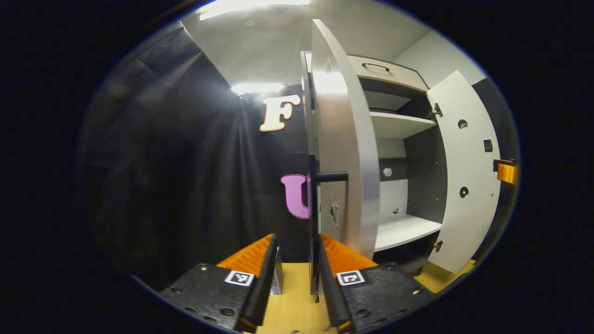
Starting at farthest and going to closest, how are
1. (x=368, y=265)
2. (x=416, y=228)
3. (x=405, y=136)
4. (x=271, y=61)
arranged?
1. (x=271, y=61)
2. (x=405, y=136)
3. (x=416, y=228)
4. (x=368, y=265)

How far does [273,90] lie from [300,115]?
326 mm

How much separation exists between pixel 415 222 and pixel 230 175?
98.8 centimetres

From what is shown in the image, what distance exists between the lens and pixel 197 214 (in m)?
0.52

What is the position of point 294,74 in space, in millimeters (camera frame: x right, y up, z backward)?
(-12, 780, -880)

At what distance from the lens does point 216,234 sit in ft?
1.99

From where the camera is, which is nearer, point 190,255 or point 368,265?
point 368,265

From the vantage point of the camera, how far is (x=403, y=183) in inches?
23.98

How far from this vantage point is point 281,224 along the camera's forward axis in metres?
0.84

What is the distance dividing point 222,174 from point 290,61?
3.344 feet

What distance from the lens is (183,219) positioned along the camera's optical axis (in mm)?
440

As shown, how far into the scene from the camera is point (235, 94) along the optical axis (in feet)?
2.75

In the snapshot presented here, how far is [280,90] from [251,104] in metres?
0.24

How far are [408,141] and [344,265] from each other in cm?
75.4

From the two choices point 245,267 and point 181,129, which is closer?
point 245,267

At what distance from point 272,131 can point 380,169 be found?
0.68 meters

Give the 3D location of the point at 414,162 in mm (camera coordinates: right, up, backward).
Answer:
(561, 33, -546)

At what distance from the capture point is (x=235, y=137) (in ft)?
2.85

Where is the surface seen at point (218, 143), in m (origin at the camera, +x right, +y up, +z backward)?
(-0.420, 0.153, -0.710)

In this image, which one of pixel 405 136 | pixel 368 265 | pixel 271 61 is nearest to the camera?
pixel 368 265

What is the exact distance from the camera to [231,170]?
0.80 metres

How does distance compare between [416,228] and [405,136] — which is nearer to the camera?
[416,228]

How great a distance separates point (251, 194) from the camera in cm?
87.1
